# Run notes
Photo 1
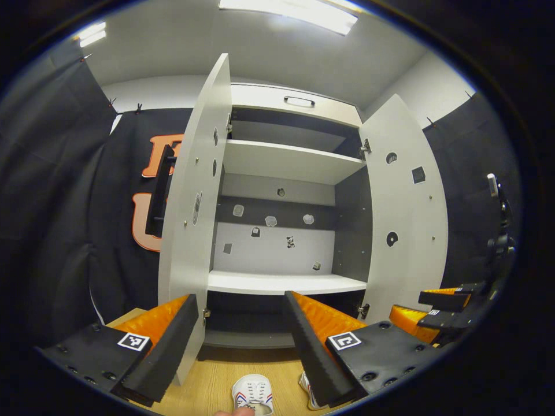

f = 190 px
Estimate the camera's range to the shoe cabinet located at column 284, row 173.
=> 0.612m
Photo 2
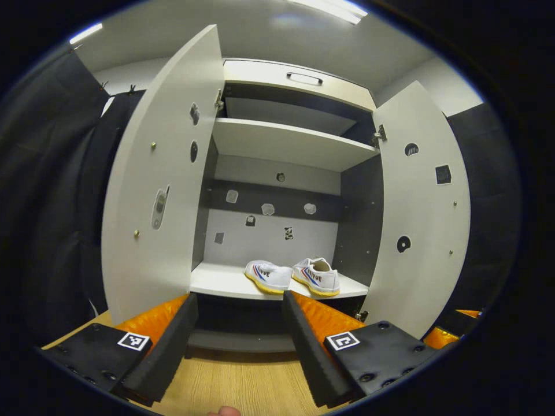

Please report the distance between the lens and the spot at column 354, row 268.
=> 0.561m
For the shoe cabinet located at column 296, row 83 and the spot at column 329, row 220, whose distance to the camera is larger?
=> The spot at column 329, row 220
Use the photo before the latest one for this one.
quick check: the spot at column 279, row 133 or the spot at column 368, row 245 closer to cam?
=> The spot at column 368, row 245
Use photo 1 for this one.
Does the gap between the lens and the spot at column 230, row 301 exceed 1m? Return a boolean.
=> False
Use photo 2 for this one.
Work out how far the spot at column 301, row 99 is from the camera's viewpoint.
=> 0.481m
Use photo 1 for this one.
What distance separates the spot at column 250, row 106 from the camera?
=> 0.498m
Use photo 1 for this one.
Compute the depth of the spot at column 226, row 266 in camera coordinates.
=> 0.564m
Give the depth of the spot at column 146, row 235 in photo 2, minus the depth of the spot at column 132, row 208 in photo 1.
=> -0.470m
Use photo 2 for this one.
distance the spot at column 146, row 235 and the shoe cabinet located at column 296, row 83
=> 0.560m
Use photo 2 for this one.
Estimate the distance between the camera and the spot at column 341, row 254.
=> 0.662m
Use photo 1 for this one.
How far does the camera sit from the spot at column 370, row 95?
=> 1.673m
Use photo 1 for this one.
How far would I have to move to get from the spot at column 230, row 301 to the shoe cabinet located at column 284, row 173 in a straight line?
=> 0.534m
